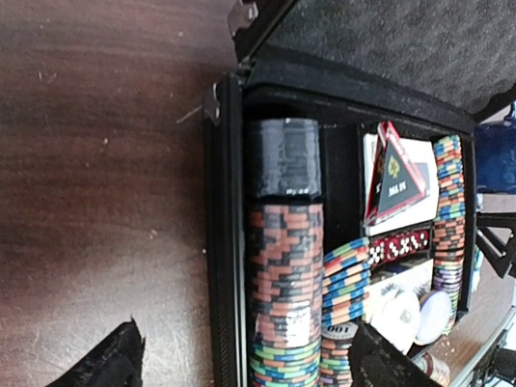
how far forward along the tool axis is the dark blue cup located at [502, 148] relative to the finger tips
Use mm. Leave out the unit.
193
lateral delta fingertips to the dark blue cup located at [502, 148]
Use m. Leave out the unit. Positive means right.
0.270
